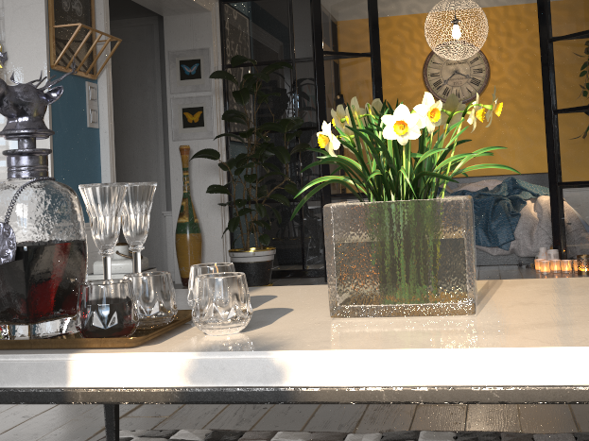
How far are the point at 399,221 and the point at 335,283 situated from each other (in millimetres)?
135

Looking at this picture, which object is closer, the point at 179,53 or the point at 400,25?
the point at 179,53

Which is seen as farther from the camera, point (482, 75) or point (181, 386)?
point (482, 75)

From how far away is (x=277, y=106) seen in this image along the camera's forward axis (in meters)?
6.87

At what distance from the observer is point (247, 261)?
243 inches

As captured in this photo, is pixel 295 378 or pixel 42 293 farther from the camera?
pixel 42 293

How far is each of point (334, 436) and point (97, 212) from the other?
1240 millimetres

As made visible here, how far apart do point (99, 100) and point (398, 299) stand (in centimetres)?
389

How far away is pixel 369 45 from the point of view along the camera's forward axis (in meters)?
6.60

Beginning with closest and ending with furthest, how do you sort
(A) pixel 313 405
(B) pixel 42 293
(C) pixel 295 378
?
(C) pixel 295 378 → (B) pixel 42 293 → (A) pixel 313 405

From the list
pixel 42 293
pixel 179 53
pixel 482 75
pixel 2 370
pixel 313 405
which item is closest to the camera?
pixel 2 370

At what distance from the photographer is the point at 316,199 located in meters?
6.83

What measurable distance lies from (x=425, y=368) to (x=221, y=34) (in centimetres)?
623

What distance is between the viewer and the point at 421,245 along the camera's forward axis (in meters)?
1.23

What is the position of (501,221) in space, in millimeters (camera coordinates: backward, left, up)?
(-6889, -1710, -6)

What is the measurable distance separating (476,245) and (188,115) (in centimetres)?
262

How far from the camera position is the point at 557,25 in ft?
20.5

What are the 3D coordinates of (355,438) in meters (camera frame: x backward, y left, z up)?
(-2.35, -0.17, -0.60)

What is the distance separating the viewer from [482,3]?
9.02 meters

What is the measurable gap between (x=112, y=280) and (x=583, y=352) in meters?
0.65

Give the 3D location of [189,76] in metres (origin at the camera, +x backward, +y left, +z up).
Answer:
(-6.87, 0.87, 1.20)

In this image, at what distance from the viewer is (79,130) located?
4.60m

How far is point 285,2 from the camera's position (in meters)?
6.82
